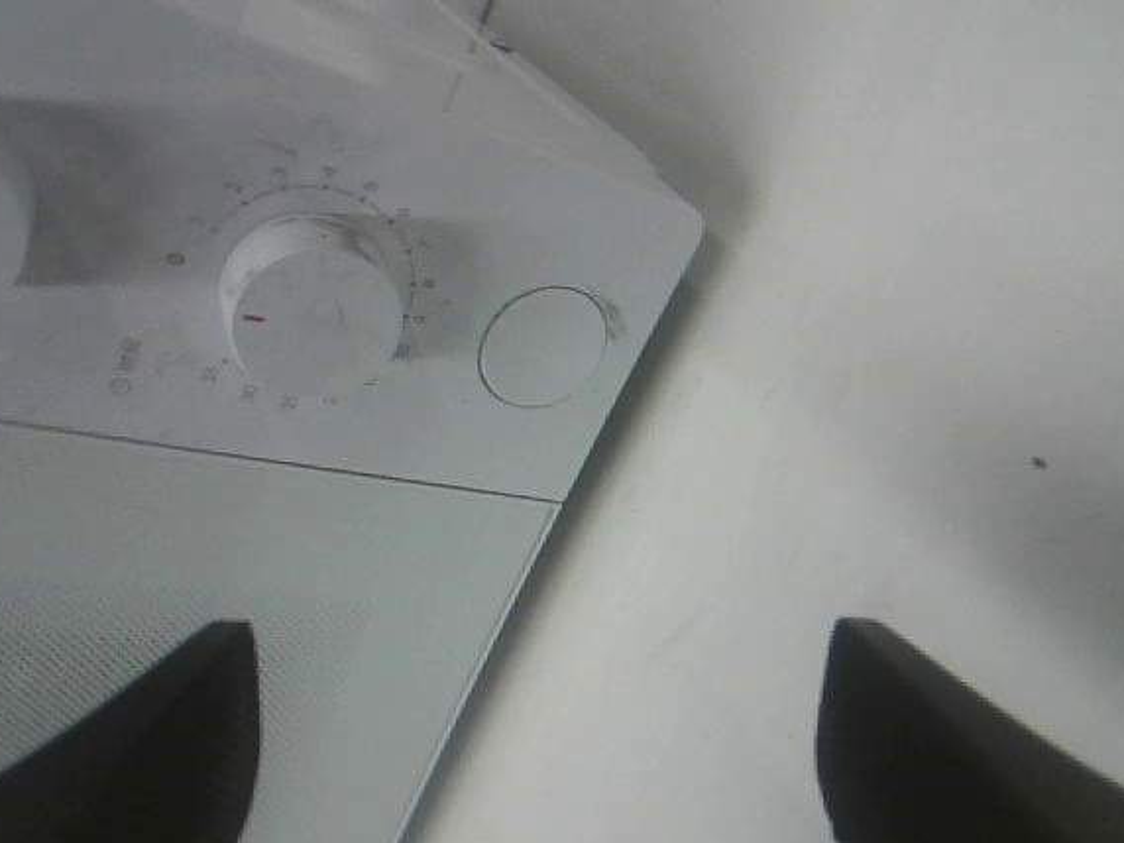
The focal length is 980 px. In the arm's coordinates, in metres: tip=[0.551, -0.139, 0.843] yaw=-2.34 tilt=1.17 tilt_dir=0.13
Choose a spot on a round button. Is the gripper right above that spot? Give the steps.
Round button: at (543, 348)
Spot straight below the gripper: (1042, 687)
Offset right in the picture ≈ -0.098 m
Offset up in the picture ≈ 0.084 m
Picture right, in the arm's axes = (cos(yaw), sin(yaw)) = (cos(-2.34), sin(-2.34)) = (-0.696, -0.718)
Picture up, in the arm's axes = (-sin(yaw), cos(yaw)) = (0.718, -0.696)
Move = offset right × picture right + offset up × picture up = -0.098 × (-0.696, -0.718) + 0.084 × (0.718, -0.696) = (0.129, 0.012) m
New position = tip + move = (0.551, -0.139) + (0.129, 0.012) = (0.680, -0.127) m
Distance to move = √(0.129² + 0.012²) = 0.130 m
Lined up (within 0.02 m)? 0.130 ≥ 0.02, so no
